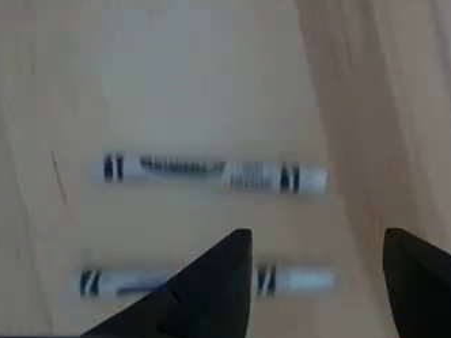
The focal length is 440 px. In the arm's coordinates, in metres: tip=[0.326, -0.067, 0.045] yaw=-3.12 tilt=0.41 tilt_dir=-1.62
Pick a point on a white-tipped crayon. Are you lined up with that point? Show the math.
White-tipped crayon: at (246, 175)
Spot straight below the gripper: (306, 227)
Gap right in the picture ≈ -0.022 m
Gap up in the picture ≈ 0.018 m
Picture right, in the arm's axes = (cos(yaw), sin(yaw)) = (cos(-3.12), sin(-3.12)) = (-1.000, -0.022)
Picture up, in the arm's axes = (-sin(yaw), cos(yaw)) = (0.022, -1.000)
Move = gap right × picture right + gap up × picture up = -0.022 × (-1.000, -0.022) + 0.018 × (0.022, -1.000) = (0.022, -0.018) m
Goal = tip + move = (0.326, -0.067) + (0.022, -0.018) = (0.348, -0.085) m
Length of the move = √(0.022² + (-0.018)²) = 0.028 m
Lined up (within 0.02 m)? 0.028 ≥ 0.02, so no
